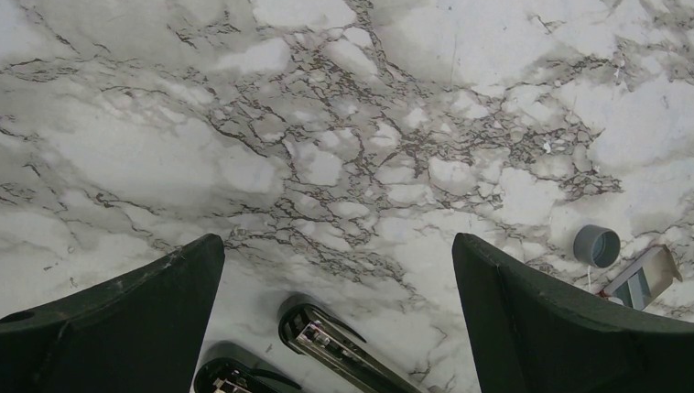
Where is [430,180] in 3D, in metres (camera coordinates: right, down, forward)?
(0.056, -0.011, 0.265)

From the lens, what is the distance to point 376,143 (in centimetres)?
25.0

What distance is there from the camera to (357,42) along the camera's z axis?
0.236m

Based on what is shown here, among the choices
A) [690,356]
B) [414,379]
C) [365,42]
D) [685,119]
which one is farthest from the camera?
[685,119]

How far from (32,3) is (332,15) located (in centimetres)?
14.6

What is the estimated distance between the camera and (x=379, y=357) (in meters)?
0.255

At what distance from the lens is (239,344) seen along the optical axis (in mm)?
243

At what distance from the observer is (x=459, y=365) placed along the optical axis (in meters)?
0.297

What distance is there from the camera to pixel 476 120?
26.9 centimetres

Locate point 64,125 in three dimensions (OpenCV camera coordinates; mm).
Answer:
(-141, -35, 199)

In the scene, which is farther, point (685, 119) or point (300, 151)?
point (685, 119)

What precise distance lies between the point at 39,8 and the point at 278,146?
12.9 cm

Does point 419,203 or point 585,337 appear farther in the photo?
point 419,203

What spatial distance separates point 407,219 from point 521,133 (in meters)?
0.107

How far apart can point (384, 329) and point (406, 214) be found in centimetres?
8.1

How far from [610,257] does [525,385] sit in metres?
0.276

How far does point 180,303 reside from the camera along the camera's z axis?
11.2 cm

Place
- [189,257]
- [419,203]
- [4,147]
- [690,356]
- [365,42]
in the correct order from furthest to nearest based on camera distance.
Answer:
[419,203] > [365,42] > [4,147] > [189,257] > [690,356]

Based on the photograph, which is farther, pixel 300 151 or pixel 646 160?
pixel 646 160

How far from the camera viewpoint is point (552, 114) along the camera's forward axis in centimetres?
28.8

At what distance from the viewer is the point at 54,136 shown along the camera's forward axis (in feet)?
0.651

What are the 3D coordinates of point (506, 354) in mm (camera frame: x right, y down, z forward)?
(40, 40, 98)

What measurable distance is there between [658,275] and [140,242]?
1.347 ft
